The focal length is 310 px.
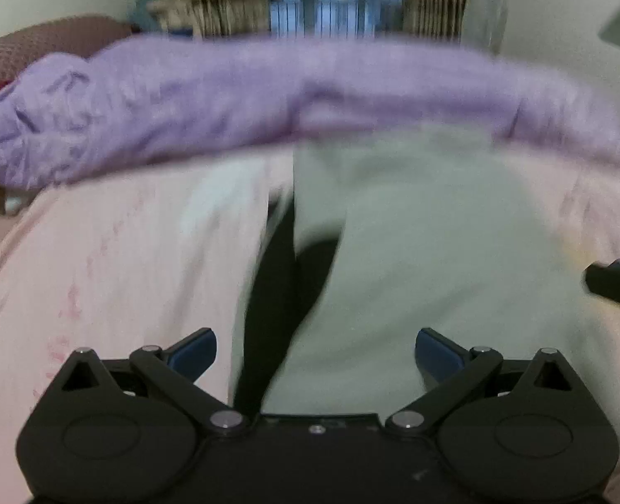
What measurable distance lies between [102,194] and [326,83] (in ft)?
1.253

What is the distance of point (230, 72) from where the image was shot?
0.544 meters

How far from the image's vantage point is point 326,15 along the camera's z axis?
8.757 ft

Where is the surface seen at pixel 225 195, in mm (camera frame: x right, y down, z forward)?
(-98, -65, 347)

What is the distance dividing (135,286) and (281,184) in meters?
0.198

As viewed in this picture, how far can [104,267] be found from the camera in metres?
0.276

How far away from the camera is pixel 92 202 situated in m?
0.366

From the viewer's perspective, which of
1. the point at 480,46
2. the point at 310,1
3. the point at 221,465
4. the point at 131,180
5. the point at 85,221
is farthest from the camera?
the point at 310,1

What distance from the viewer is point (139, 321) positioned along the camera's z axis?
0.232 metres

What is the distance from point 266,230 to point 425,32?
2435mm

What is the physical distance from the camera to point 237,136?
1.349 ft

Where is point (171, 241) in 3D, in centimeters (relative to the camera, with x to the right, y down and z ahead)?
(-14.3, -1.1, 29.8)

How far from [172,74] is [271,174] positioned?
413 mm

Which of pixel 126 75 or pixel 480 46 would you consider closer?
pixel 126 75

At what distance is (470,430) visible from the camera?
0.050 meters

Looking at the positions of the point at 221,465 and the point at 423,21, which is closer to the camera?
the point at 221,465

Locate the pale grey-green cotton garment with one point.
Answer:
(427, 250)

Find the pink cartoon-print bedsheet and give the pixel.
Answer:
[117, 267]

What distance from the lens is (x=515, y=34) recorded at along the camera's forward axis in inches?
56.12
